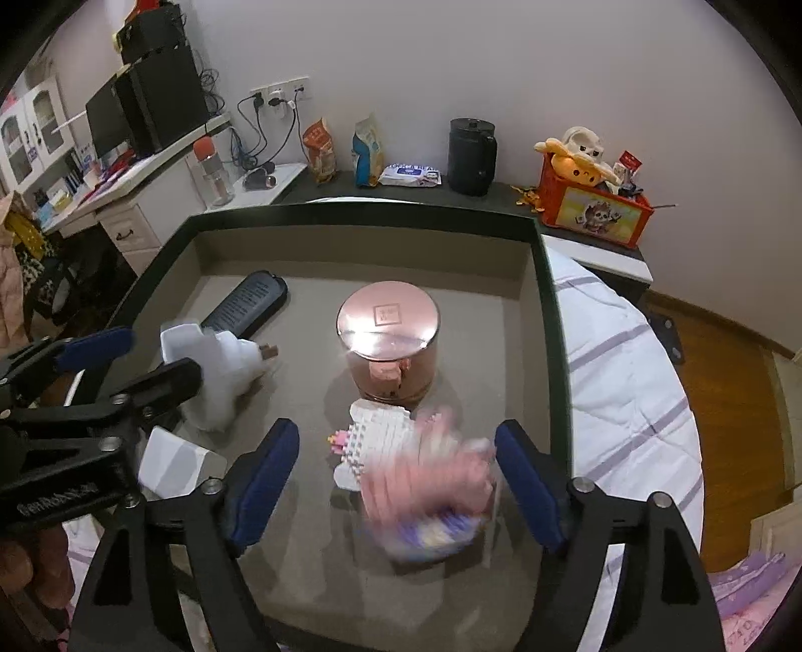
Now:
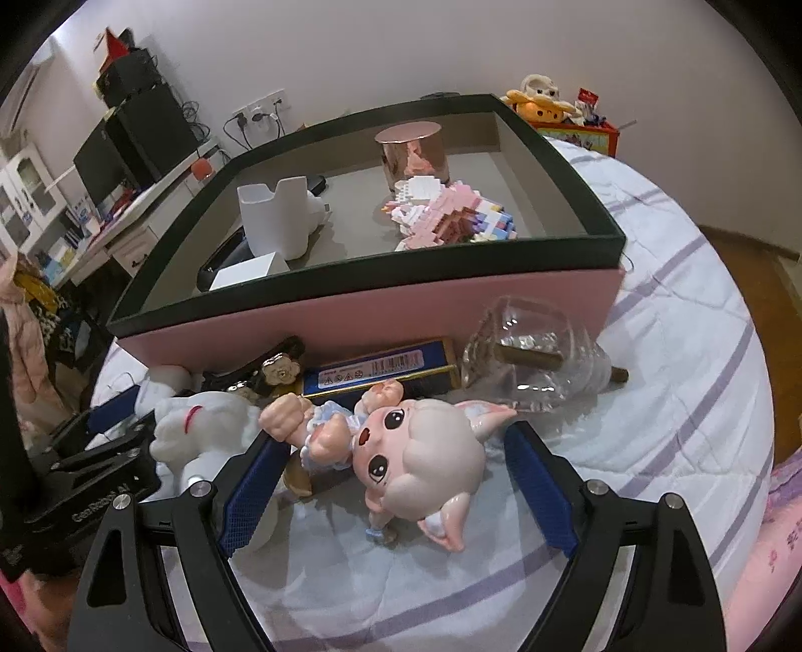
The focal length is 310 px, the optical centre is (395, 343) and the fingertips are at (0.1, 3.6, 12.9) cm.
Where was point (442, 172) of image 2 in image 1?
[422, 372]
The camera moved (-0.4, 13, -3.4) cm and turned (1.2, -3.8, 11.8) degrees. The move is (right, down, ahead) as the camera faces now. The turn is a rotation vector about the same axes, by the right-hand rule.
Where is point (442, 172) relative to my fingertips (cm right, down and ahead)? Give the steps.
In image 1: (422, 372)
Lens distortion: too large to triangulate
Estimated depth ≈ 18.4 cm
Right of the camera ≈ 3.2 cm
Down from the camera ≈ -11.5 cm
From the fingertips = (right, down, depth) - fingertips = (3.2, -11.5, 18.4) - (0.1, 3.6, 12.9) = (3.1, -15.1, 5.5) cm
Between the fingers? no
